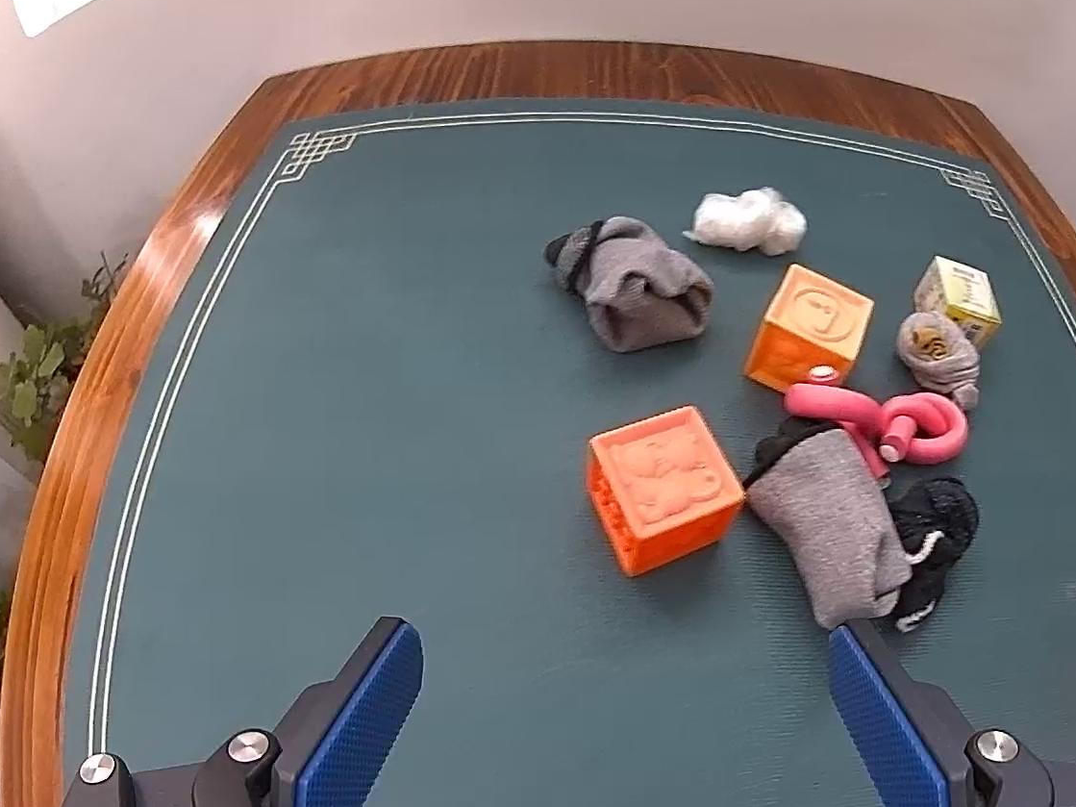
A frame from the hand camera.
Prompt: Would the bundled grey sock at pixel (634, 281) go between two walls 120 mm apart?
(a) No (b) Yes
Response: b

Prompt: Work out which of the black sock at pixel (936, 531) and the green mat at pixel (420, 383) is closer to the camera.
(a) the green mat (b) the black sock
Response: b

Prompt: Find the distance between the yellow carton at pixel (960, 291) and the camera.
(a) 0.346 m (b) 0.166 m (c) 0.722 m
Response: a

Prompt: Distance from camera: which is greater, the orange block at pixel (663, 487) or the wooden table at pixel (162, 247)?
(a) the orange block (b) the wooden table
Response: b

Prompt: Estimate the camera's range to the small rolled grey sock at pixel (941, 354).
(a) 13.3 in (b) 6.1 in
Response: a

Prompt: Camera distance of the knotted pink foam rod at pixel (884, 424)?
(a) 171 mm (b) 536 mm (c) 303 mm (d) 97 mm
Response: c

